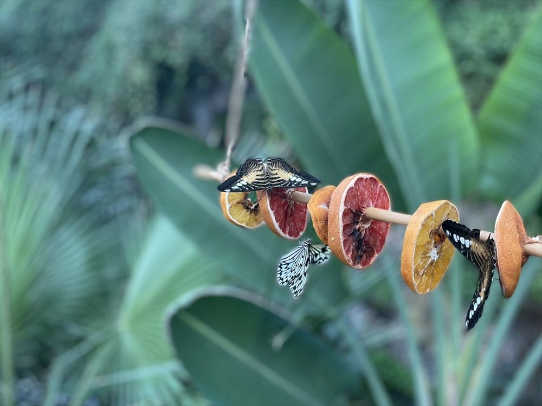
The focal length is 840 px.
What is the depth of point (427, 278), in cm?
78.1
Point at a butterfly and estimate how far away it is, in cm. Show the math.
Pixel: (478, 260)
Edge pixels: (462, 224), (481, 315)
Size in the image = √((481 − 462)² + (315 − 224)²) = 93 px
Actual size ≈ 7.9 cm
Depth = focal length × actual size ÷ size in the image = 840 × 7.9 ÷ 93 = 71.4 cm
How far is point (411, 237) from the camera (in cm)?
73.1
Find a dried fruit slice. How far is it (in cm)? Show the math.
Pixel: (510, 247)
Edge pixels: (509, 201), (509, 296)
Size in the image = 296 − 201 = 95 px
Actual size ≈ 7.9 cm
Depth = focal length × actual size ÷ size in the image = 840 × 7.9 ÷ 95 = 69.9 cm
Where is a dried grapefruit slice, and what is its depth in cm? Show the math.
Pixel: (352, 222)
Edge pixels: (353, 267), (361, 173)
Size in the image = √((361 − 353)² + (267 − 173)²) = 94 px
Actual size ≈ 9.0 cm
Depth = focal length × actual size ÷ size in the image = 840 × 9.0 ÷ 94 = 80.4 cm
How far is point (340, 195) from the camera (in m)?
0.763
